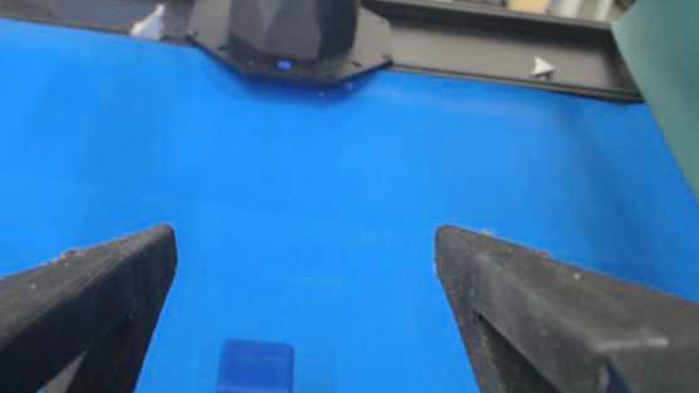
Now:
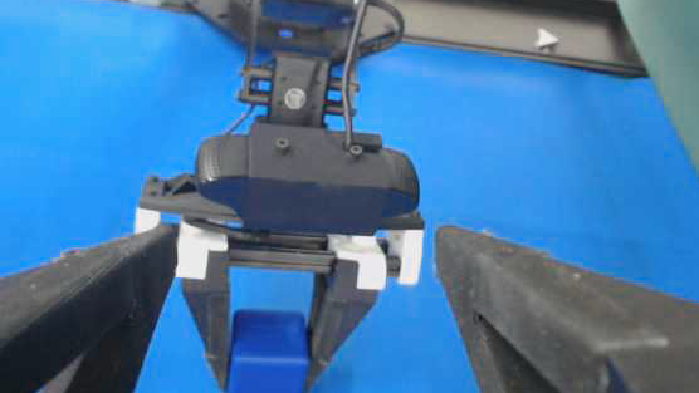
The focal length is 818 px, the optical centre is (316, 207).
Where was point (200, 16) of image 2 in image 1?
[200, 49]
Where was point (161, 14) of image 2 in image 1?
[161, 47]
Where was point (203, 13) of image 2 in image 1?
[203, 45]
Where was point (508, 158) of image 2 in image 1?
[506, 185]
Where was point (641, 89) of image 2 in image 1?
[637, 115]
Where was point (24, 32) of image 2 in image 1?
[26, 66]
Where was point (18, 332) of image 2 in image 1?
on the gripper
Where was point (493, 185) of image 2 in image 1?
[492, 211]
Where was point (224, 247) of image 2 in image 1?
moved
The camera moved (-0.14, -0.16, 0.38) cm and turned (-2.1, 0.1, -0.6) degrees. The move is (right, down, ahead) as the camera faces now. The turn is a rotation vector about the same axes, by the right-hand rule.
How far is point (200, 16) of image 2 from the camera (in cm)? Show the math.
Same point in image 1: (200, 49)
Lens distortion: small
Corrected for the turn = (200, 49) rotated by (2.1, -0.1, 0.6) degrees = (199, 16)
Parallax in x = 199 - 200 = -1 px, too small to triangulate
Depth by eye ≈ 77.5 cm
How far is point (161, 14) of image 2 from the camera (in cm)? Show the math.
Same point in image 1: (161, 47)
Lens distortion: small
Corrected for the turn = (161, 47) rotated by (2.1, -0.1, 0.6) degrees = (160, 14)
Parallax in x = 160 - 161 = -1 px, too small to triangulate
Depth by eye ≈ 77.1 cm
